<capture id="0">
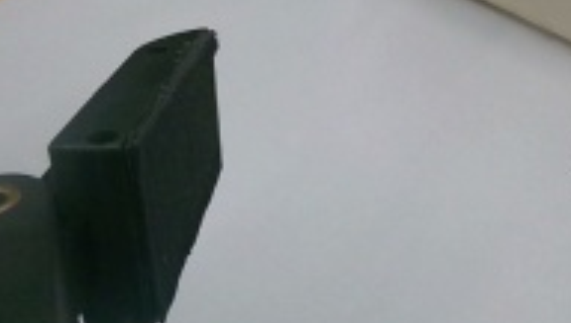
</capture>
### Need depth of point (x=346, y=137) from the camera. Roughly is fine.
352 millimetres

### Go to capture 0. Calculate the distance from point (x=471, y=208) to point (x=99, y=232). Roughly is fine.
267 millimetres

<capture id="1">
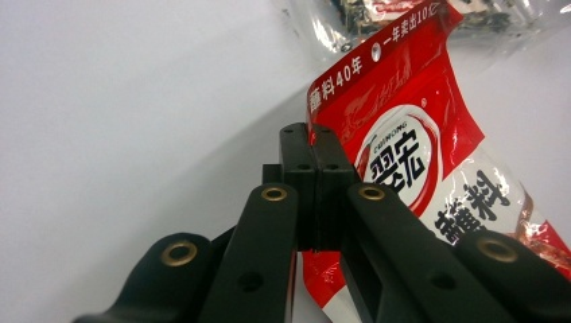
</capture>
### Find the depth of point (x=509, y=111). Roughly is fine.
244 millimetres

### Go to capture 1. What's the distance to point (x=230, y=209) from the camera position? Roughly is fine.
171 millimetres

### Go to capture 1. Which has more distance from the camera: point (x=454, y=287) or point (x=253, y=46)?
point (x=253, y=46)

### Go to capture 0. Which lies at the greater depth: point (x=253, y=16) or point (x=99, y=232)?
point (x=253, y=16)

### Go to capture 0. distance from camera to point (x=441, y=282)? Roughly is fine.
293 millimetres

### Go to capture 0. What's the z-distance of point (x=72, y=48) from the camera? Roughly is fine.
400 millimetres

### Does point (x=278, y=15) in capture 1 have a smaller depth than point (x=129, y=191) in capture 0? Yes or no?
no

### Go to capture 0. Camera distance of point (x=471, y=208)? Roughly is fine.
320 millimetres

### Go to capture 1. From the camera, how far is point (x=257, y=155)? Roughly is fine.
188 millimetres

